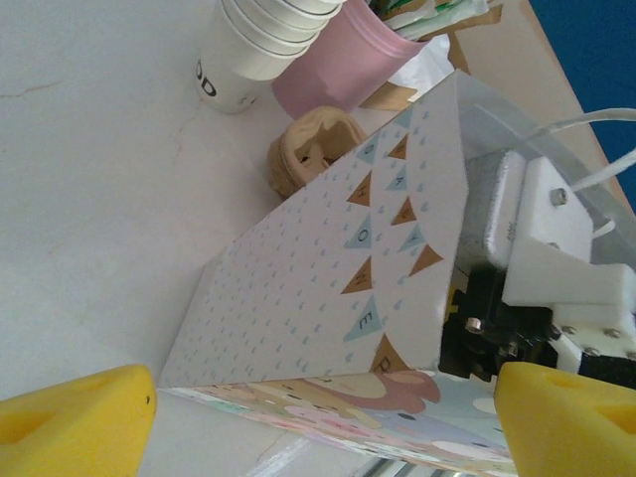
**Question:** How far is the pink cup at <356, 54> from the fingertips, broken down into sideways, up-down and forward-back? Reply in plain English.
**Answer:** 31 mm right, 69 mm up and 337 mm forward to reach the pink cup at <356, 54>.

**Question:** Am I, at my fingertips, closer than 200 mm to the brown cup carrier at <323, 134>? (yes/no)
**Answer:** no

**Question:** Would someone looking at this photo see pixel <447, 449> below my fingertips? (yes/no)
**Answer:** Yes.

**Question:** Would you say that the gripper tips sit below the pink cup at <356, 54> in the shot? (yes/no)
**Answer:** Yes.

